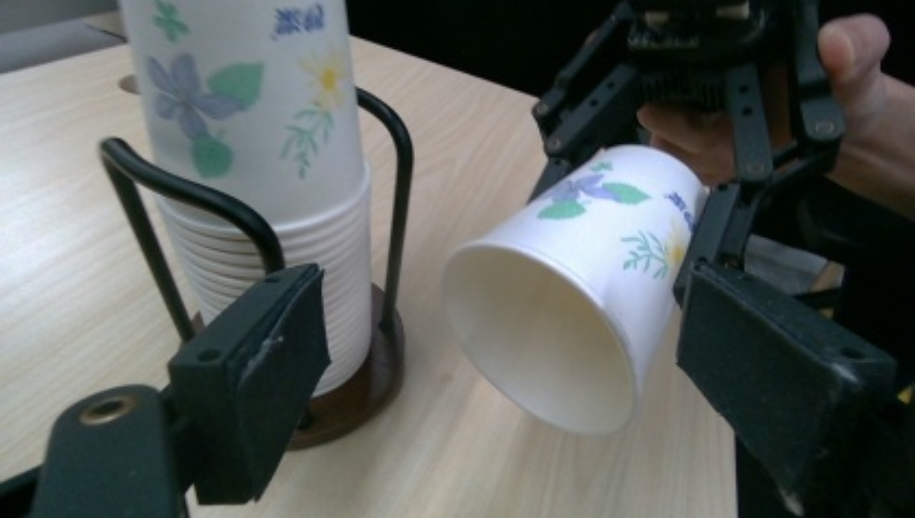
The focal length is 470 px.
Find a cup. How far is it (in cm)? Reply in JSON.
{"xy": [579, 320], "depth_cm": 13.2}
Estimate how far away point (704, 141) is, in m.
0.196
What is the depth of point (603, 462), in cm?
22.5
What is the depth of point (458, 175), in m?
0.390
